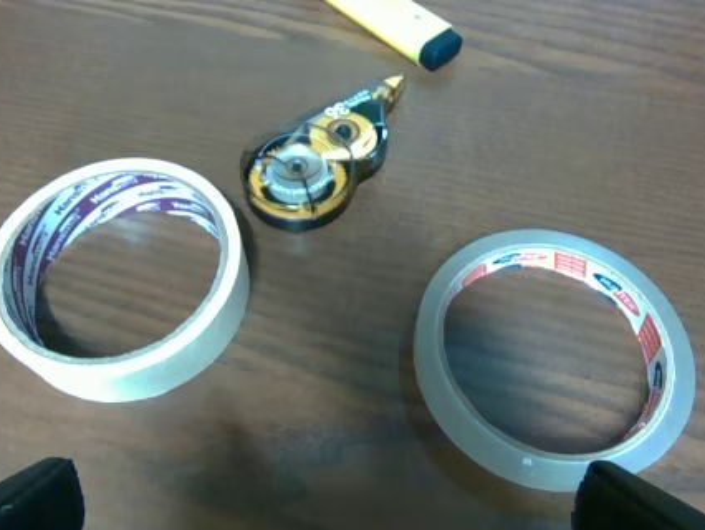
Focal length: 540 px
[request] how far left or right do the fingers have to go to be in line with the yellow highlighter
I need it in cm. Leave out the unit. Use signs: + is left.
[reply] -4.3
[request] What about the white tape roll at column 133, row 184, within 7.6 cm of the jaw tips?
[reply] Nope
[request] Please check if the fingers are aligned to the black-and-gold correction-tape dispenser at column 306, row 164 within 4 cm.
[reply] Yep
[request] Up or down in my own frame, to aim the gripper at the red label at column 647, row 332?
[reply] down
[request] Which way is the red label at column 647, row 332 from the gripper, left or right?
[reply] right
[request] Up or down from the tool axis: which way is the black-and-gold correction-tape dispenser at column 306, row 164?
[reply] up
